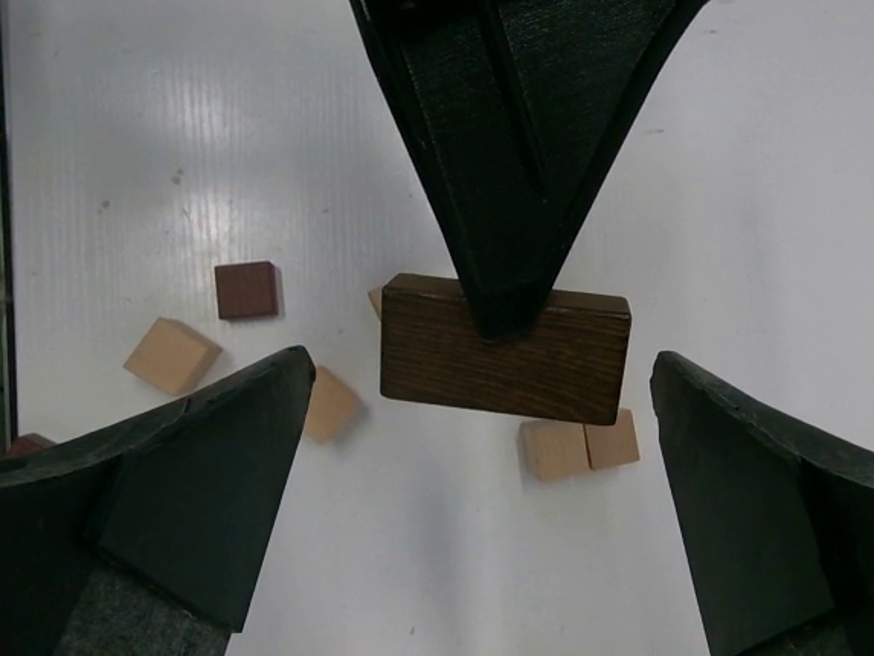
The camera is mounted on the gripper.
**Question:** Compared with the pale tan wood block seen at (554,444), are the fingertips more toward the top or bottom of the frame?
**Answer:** Top.

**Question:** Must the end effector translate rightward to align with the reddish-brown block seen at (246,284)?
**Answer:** No.

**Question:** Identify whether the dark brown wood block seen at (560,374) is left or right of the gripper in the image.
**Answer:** Right.

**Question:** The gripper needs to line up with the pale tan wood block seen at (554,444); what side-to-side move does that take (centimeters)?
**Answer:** Right 3.5 cm.

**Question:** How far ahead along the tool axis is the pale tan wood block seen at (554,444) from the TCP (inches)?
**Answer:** Approx. 2.7 in.

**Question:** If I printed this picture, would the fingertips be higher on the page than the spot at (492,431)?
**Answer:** Yes.

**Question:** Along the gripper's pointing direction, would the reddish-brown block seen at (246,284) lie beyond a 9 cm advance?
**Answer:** Yes.

